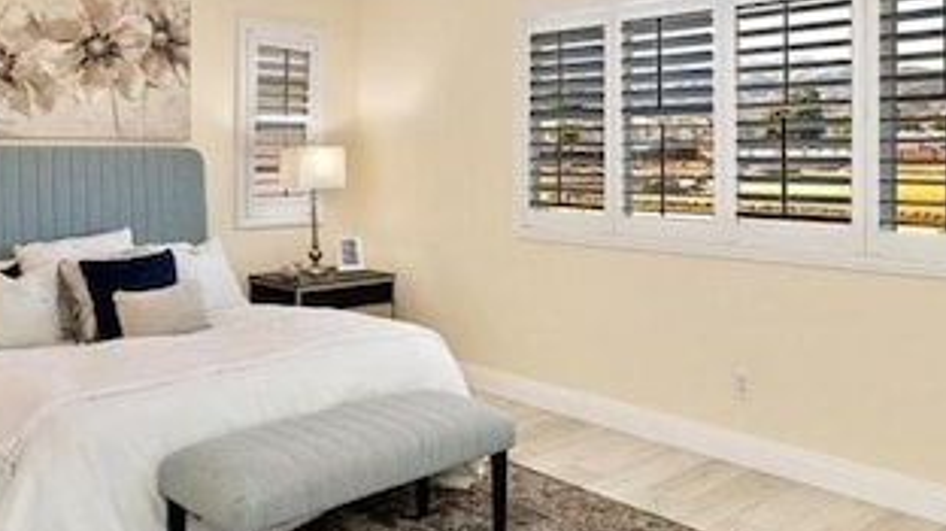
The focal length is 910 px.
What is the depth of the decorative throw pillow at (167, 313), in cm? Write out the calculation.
Endpoints: (117, 320), (205, 304)
True size ≈ 36.9 cm
Apparent size = √((205 - 117)² + (320 - 304)²) = 89 px
Distance = focal length × true size / apparent size = 910 × 36.9 / 89 = 377.3 cm
